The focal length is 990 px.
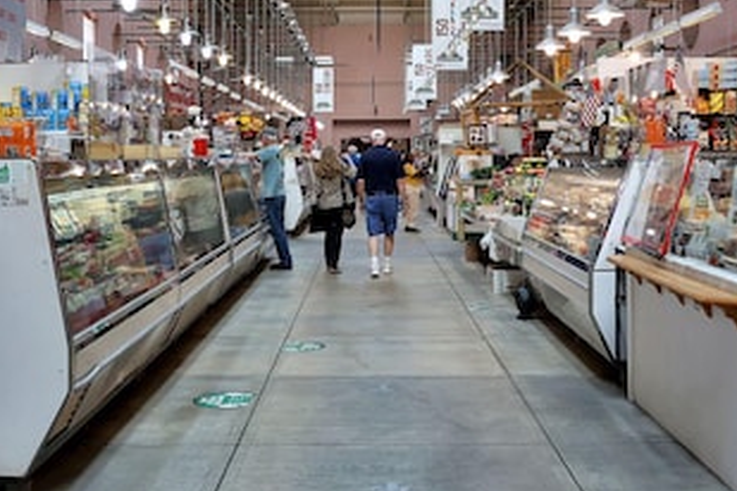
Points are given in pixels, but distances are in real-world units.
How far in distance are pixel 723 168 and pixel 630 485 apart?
5.61ft

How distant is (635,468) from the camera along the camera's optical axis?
474 cm

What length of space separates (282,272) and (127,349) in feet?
23.8

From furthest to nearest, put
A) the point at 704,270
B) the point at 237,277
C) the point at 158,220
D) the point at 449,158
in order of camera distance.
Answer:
1. the point at 449,158
2. the point at 237,277
3. the point at 158,220
4. the point at 704,270

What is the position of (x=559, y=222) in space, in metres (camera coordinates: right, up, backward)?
(1.58, 0.19, -8.20)

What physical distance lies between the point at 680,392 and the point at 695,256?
0.69 meters

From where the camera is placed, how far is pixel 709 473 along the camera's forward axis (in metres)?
4.63

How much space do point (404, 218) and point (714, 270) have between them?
17217 mm

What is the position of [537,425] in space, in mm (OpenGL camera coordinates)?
(930, -983, -5494)

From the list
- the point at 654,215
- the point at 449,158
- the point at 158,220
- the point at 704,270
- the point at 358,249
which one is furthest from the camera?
the point at 449,158

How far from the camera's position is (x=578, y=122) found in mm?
9825

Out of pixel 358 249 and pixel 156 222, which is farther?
pixel 358 249

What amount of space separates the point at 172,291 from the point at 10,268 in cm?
237

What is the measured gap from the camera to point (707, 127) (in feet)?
21.2

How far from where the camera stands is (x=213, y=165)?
9.79 m

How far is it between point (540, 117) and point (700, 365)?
41.1 feet

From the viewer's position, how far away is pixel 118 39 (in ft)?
89.3

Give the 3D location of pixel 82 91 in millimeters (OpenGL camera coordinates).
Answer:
(-2367, 1277, -8152)

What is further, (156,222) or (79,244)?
(156,222)

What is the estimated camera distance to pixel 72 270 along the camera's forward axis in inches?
193

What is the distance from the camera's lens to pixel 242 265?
10.3 meters

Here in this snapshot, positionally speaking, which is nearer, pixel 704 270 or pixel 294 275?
pixel 704 270

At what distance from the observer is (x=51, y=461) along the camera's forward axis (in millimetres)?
4938
